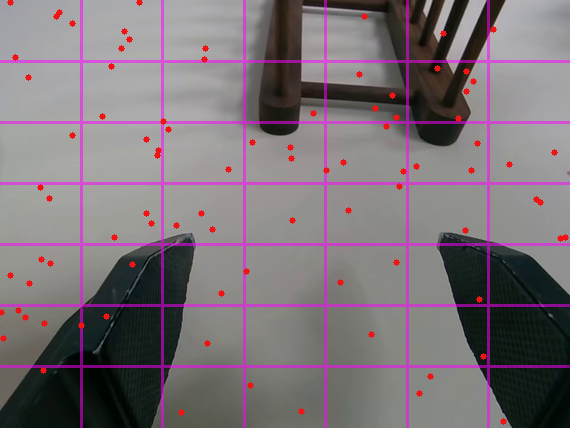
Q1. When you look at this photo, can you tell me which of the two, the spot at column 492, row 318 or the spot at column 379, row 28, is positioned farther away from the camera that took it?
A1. The spot at column 379, row 28

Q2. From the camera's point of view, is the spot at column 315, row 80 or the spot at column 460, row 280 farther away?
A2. The spot at column 315, row 80

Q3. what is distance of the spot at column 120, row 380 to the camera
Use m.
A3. 0.060 meters

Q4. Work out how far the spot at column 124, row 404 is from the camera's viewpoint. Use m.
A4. 0.061 meters

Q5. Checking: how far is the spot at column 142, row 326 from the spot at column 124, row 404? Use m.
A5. 0.013 meters

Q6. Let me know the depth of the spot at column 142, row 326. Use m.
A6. 0.068 meters

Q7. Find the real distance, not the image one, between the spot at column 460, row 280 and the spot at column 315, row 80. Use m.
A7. 0.181 meters

